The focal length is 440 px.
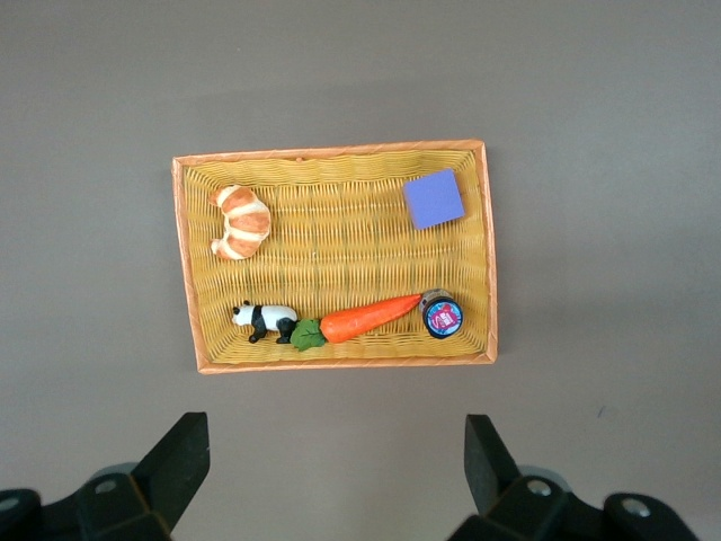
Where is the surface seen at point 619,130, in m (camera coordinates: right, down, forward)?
(0.343, -0.195, 0.582)

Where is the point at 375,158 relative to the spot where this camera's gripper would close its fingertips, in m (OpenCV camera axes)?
(0.025, -0.209, 0.385)

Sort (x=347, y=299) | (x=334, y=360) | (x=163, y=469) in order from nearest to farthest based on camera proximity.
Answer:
1. (x=163, y=469)
2. (x=334, y=360)
3. (x=347, y=299)

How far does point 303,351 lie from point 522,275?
319 mm

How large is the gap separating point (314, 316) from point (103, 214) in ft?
1.099

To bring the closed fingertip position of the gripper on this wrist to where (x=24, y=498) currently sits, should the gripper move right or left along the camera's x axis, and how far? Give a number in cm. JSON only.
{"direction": "left", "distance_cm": 6.7}

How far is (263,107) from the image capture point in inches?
23.44

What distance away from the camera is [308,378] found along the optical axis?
2.076 feet

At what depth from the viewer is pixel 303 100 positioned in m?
0.592

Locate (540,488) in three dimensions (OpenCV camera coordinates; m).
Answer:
(0.042, 0.051, 0.103)

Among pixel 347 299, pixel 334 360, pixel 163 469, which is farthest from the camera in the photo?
pixel 347 299

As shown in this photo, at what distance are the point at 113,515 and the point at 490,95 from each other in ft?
2.015

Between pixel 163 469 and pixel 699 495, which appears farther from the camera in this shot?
pixel 699 495

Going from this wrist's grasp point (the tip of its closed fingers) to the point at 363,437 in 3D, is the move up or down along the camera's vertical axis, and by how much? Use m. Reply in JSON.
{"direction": "down", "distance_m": 0.176}

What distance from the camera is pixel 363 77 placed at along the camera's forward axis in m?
0.587

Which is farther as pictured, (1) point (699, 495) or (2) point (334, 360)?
(1) point (699, 495)

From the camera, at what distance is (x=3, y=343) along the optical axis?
642 mm

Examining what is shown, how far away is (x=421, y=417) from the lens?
0.633m

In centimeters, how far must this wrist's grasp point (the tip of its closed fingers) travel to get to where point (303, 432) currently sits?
51.3

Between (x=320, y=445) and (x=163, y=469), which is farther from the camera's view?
(x=320, y=445)

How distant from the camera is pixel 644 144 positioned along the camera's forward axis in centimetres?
58.3

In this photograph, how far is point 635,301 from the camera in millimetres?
606

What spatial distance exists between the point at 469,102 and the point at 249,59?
303 mm

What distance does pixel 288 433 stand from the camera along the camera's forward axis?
64.3 centimetres

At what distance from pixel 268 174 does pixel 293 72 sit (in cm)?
14.4

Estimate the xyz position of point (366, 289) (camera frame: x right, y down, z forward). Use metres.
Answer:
(0.004, 0.019, 0.613)
